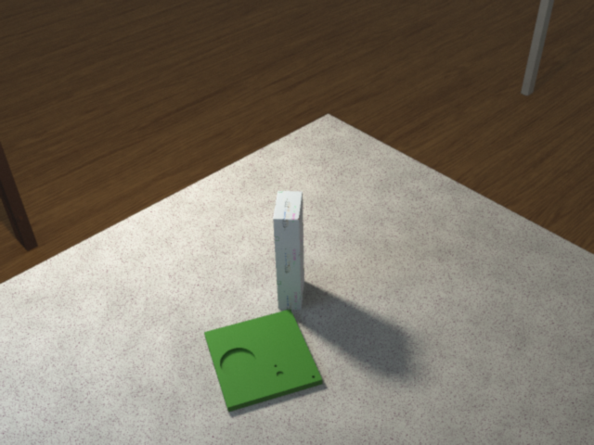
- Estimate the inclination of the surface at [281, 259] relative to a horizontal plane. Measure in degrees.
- 90°
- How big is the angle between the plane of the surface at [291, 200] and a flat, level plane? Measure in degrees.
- 0°
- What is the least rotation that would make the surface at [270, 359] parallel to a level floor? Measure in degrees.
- 0°
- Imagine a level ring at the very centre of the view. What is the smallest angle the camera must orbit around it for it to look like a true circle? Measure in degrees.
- 50°
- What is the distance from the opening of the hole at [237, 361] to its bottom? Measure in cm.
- 0.6 cm
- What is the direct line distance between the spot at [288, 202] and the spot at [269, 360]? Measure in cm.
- 24.0 cm
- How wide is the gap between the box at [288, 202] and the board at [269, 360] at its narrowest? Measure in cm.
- 0.8 cm
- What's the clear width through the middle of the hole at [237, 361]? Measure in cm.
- 5.5 cm
